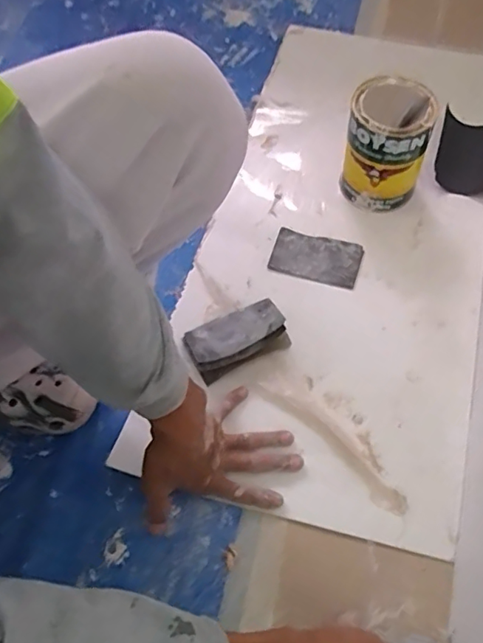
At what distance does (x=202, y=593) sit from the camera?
1.630 feet

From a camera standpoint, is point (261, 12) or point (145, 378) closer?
point (145, 378)

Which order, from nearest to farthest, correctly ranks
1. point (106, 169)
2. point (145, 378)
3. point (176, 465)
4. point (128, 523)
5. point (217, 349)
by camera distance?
point (106, 169)
point (145, 378)
point (176, 465)
point (128, 523)
point (217, 349)

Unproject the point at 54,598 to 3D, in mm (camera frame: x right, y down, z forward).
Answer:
(-125, 186, 348)

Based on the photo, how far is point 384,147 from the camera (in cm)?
64.2

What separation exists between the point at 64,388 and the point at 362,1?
983mm

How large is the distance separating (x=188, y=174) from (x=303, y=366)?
313mm

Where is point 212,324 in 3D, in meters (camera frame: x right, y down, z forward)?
(-0.034, 0.006, 0.642)

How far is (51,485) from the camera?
56.8 centimetres

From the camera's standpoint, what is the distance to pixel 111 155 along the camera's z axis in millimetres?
359

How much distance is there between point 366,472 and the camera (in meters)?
0.549

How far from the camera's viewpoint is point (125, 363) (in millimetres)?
386

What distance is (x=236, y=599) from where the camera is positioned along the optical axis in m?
0.492

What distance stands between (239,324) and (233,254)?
128 millimetres

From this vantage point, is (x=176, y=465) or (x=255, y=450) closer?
(x=176, y=465)

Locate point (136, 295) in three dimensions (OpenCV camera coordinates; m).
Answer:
(-0.073, -0.017, 0.381)

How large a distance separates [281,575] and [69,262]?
0.371 metres

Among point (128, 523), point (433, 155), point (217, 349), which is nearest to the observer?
point (128, 523)

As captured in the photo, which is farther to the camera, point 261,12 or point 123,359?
point 261,12

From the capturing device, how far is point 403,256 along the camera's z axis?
70.7 cm

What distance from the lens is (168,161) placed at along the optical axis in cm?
36.2

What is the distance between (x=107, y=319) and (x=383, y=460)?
35.0cm

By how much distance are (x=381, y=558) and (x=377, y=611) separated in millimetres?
50
